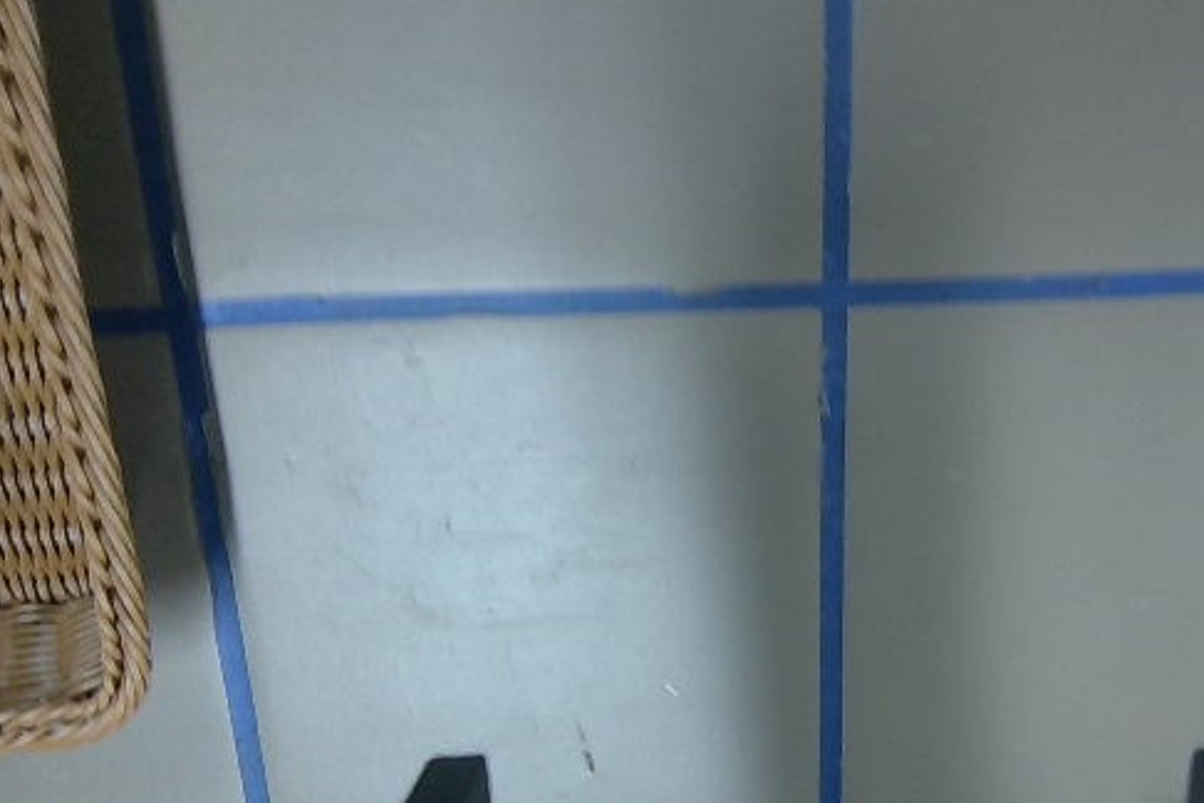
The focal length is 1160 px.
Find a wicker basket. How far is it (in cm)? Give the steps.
Pixel: (38, 402)
Opposite edges: (45, 65), (45, 747)
Span in the image = 747 - 65 = 682 px
Actual span ≈ 22.1 cm
Distance = focal length * actual span / span in the image = 1160 * 22.1 / 682 = 37.6 cm
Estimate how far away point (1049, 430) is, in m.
0.456
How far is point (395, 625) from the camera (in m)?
0.460
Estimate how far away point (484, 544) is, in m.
0.452
